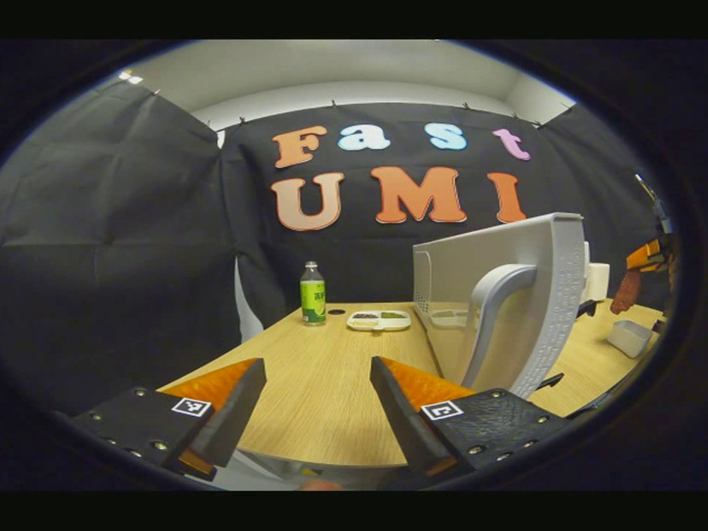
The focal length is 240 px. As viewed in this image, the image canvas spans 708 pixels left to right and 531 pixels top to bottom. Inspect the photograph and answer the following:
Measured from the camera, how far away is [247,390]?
0.097 meters

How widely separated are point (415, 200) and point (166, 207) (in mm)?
950

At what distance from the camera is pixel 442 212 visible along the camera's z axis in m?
0.908

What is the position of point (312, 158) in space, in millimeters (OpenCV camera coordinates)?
(-175, -569, 981)

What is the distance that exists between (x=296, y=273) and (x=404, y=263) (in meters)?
0.464

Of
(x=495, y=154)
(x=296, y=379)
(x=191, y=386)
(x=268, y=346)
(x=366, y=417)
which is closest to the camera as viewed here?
(x=191, y=386)

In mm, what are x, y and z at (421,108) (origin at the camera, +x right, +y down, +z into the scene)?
(395, -912, 928)

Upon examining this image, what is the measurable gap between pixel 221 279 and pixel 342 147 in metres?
0.878

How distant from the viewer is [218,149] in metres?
1.069

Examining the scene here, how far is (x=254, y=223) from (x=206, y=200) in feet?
0.883

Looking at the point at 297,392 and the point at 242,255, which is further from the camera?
the point at 242,255

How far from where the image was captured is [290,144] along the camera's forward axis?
101.9 centimetres

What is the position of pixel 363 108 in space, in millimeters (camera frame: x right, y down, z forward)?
(100, -960, 1009)

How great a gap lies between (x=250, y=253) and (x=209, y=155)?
67.0 cm

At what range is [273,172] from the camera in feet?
3.262

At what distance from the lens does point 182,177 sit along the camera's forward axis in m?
0.706

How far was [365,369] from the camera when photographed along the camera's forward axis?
344 millimetres

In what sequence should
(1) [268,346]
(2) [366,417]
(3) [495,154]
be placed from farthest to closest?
1. (3) [495,154]
2. (1) [268,346]
3. (2) [366,417]

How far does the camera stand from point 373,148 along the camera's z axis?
0.964 metres

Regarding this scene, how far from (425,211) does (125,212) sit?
1.065 metres

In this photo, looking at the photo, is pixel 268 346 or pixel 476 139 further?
pixel 476 139

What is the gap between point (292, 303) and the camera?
3.502 ft

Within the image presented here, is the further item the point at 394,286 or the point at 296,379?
the point at 394,286
